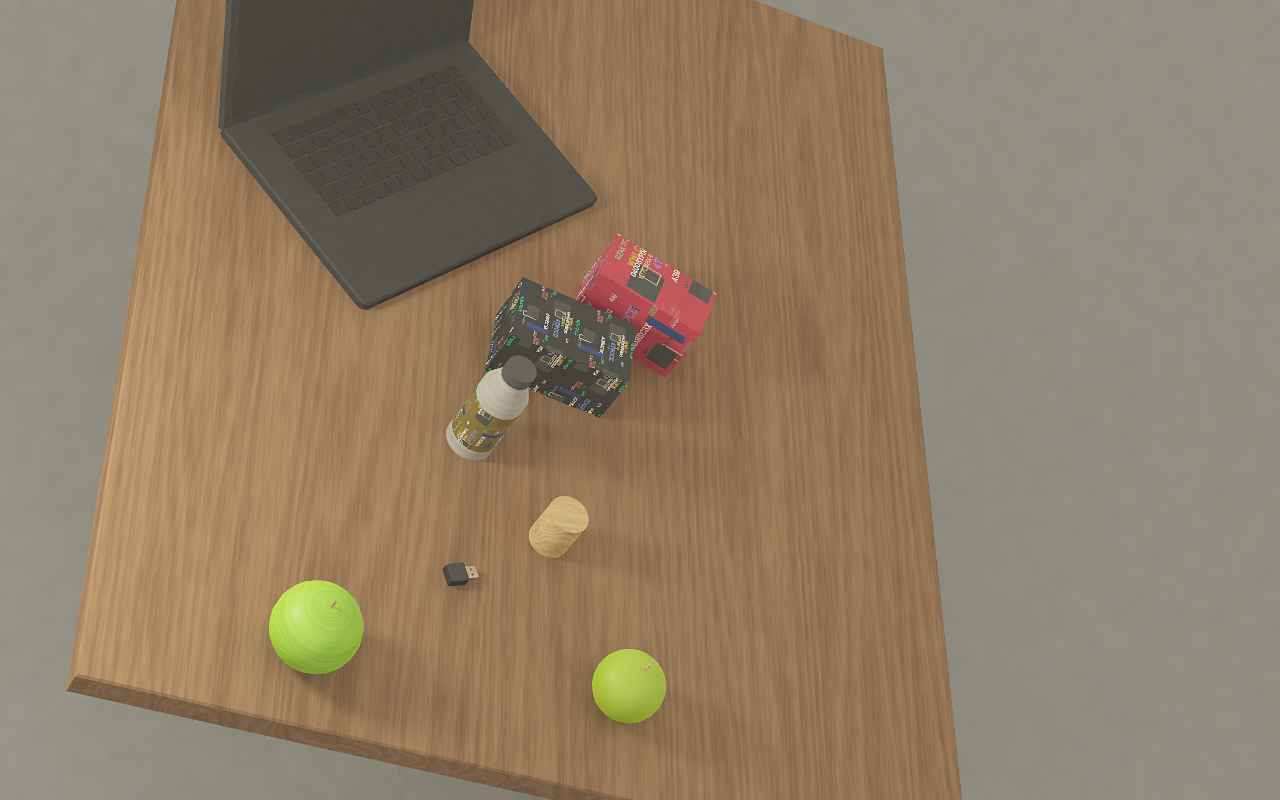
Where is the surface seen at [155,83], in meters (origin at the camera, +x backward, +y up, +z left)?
(-3.153, 0.430, 0.658)

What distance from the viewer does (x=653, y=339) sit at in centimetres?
235.7

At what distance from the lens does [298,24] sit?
229.3cm

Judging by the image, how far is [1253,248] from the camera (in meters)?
4.148

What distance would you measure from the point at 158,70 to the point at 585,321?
1.130 m

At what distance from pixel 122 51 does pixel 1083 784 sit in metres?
1.662

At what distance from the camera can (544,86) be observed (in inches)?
100.60

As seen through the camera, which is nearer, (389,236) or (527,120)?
(389,236)

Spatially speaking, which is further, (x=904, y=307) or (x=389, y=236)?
(x=904, y=307)

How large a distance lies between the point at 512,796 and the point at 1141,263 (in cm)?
171.3

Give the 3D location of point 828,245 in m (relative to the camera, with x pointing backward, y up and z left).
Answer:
(-2.627, 0.175, -0.213)

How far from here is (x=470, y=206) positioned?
238.1cm

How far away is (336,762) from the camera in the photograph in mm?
2691

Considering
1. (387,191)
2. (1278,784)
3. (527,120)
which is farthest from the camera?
(1278,784)

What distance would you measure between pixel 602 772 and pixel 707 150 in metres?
0.829

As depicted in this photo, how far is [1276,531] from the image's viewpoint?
372.8cm

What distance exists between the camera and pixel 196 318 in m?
2.152
